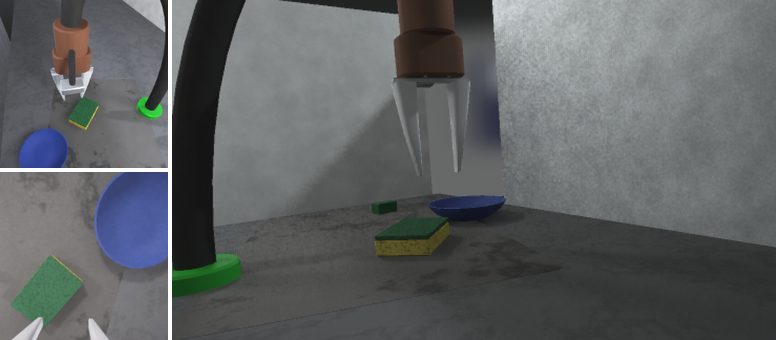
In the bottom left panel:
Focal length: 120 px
Tell me the distance between the camera and the bowl at pixel column 143, row 215. (in millimetres) Tell me briefly.
Roughly 230 millimeters.
does the sponge at pixel column 47, row 291 sit closer to the lens than point column 100, row 299 does
Return a boolean.
True
Estimate the camera's range to point column 26, row 251. (in millimetres) Tell me briefly.
Estimated at 217 millimeters.
Tell me the distance between the camera and point column 123, row 208. (in millimetres) Tell me briefly.
Close to 228 millimeters.
Point column 116, row 293 is how far from the camera? (in millimetres) Tell me briefly.
227 millimeters from the camera.
Any idea how far point column 116, row 293 is from the sponge at pixel column 47, row 291? (in millimetres) Answer in a sentence.
That's roughly 126 millimeters.
I need the actual distance from point column 26, row 251 to point column 125, row 275, not the on-screen one. (in millimetres) Answer in a sentence.
I get 183 millimeters.
How much distance separates the camera from point column 133, row 283? (in millimetres) Answer in a sentence.
It's about 230 millimeters away.
